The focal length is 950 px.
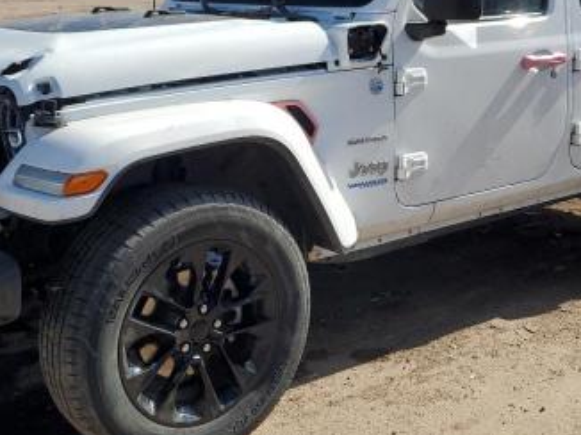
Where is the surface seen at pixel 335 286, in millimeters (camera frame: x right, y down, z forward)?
(246, 368, 5187)

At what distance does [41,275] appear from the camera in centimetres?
347

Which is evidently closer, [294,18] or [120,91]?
[120,91]

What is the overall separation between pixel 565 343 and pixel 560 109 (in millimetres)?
1088

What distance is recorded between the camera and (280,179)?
3699 mm

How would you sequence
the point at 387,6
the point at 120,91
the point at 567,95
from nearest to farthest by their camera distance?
the point at 120,91
the point at 387,6
the point at 567,95

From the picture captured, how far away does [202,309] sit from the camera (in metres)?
3.37

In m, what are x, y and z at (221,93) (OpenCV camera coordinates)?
(-0.24, -0.44, 3.36)

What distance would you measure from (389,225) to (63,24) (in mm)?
1568

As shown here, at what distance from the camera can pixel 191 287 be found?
3339 millimetres

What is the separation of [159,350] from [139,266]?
1.26ft

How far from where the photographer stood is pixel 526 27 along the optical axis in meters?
4.26

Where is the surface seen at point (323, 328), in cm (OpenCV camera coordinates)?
(16, 53, 463)

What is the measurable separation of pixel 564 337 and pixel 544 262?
110cm

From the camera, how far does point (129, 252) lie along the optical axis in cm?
307

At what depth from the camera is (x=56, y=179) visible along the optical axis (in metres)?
2.94

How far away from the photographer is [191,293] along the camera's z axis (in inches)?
132

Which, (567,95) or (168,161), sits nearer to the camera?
(168,161)

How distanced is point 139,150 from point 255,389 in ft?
3.42

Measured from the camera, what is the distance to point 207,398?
3438mm

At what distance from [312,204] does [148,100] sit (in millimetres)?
749

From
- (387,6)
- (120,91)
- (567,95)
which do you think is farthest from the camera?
(567,95)
